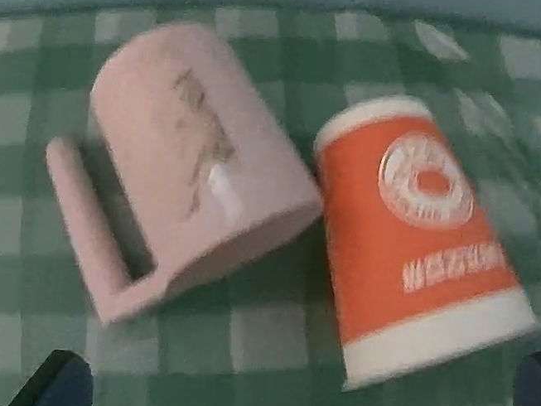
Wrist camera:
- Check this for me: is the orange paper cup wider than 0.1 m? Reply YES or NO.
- NO.
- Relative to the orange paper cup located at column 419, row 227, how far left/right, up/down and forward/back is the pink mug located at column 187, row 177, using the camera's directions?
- Left 0.083 m; up 0.018 m; back 0.006 m.
